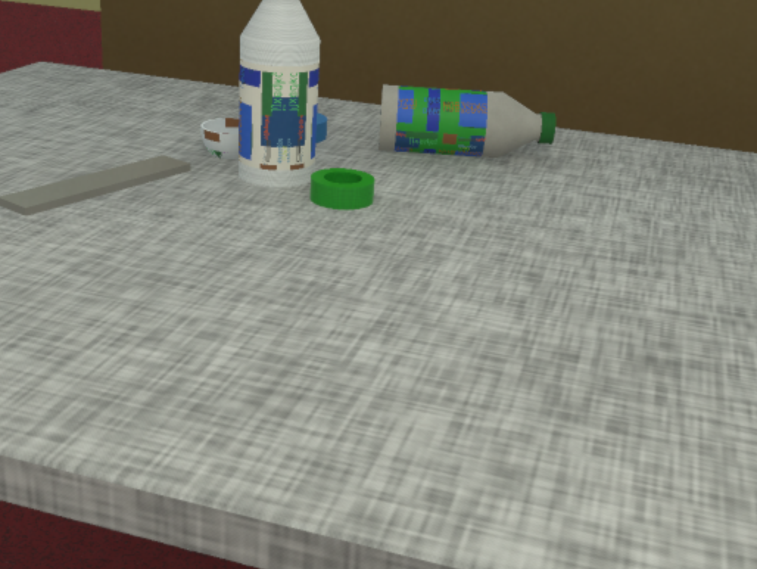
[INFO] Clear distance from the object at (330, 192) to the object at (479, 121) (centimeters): 10.7 centimeters
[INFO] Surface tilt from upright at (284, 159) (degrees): 0°
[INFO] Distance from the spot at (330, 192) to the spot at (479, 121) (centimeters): 20.5 centimeters
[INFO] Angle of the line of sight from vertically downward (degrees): 67°
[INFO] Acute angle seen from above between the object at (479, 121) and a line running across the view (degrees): 1°
